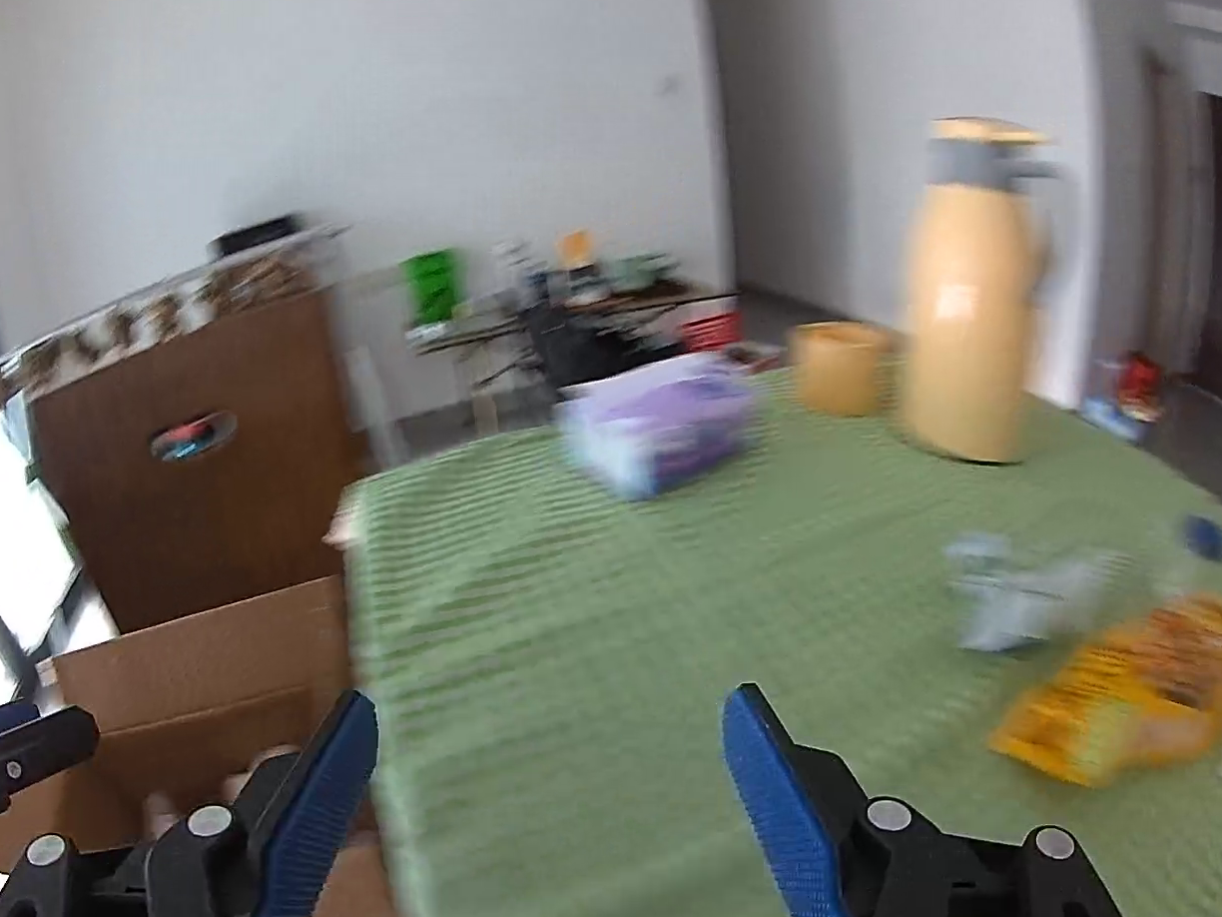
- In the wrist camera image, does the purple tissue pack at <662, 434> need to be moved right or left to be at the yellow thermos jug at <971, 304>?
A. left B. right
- B
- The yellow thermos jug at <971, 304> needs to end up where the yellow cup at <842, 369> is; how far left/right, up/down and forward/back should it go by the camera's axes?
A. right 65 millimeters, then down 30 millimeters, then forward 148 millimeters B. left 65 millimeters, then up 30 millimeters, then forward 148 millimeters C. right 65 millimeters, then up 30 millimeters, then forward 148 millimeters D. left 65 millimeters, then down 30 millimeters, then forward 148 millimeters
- D
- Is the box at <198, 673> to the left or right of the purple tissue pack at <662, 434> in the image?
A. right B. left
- B
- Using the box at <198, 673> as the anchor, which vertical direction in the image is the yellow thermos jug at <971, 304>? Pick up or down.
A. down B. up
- B
